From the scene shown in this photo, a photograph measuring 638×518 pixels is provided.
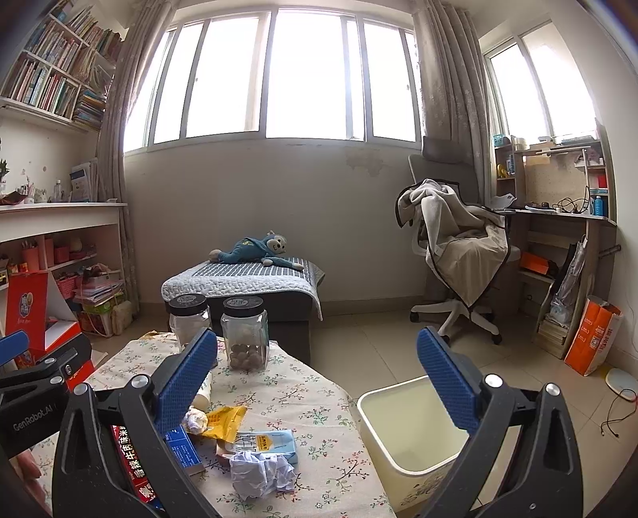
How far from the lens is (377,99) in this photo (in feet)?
4.360

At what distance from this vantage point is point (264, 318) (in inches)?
20.86

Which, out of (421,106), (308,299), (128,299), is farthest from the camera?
(421,106)

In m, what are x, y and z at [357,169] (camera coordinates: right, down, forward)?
(0.225, -0.533, 1.371)

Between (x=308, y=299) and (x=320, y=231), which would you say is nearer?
(x=308, y=299)

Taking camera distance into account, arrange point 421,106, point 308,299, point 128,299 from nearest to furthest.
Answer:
point 308,299 → point 128,299 → point 421,106

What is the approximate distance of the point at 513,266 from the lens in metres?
1.220

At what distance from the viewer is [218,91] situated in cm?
119.2

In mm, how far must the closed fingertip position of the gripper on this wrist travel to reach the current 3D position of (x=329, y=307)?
1374

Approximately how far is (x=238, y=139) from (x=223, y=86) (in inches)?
17.09

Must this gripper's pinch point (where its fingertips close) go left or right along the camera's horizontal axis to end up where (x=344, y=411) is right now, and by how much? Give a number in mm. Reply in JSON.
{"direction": "right", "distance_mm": 45}

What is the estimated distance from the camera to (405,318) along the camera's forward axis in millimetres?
1404

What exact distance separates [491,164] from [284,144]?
1.453m

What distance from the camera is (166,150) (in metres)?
1.180

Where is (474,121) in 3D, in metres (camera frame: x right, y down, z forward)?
(1.017, -0.913, 1.185)

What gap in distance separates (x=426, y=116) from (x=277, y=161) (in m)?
1.014

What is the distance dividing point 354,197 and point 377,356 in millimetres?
884

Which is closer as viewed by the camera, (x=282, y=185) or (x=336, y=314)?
(x=282, y=185)

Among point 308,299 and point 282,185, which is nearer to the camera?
point 308,299

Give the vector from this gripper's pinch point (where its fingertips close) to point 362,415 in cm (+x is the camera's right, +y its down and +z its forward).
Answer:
(7.6, 24.3, 24.7)

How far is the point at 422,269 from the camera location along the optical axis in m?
1.540

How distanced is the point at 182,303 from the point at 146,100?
5.266ft

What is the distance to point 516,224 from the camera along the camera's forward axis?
1.167m

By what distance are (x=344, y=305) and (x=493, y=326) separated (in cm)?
88.6

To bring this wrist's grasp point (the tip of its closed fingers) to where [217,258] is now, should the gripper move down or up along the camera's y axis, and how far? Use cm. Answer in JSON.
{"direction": "up", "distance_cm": 4.6}

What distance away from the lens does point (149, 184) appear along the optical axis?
3.921 feet

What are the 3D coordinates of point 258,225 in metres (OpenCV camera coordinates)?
(-0.340, -0.195, 1.346)
